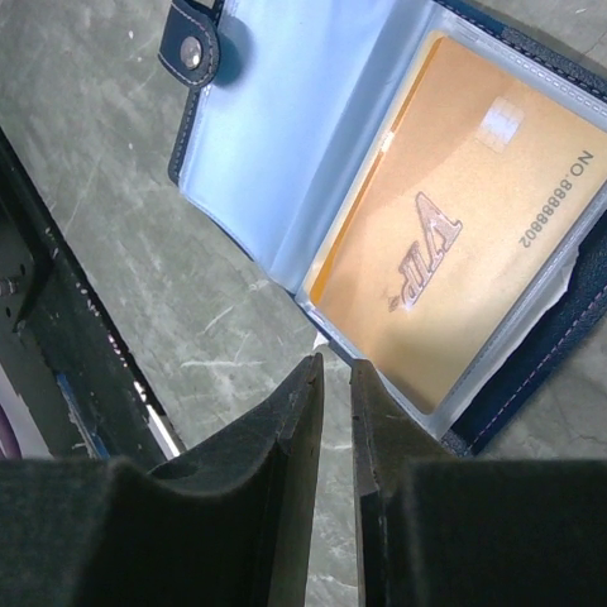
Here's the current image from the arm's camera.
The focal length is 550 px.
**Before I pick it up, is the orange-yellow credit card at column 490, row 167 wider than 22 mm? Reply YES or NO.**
YES.

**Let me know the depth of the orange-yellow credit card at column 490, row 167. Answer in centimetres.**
From the lens, the orange-yellow credit card at column 490, row 167 is about 13 cm away.

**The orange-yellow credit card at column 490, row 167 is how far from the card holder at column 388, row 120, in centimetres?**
The actual distance between the card holder at column 388, row 120 and the orange-yellow credit card at column 490, row 167 is close to 3 cm.

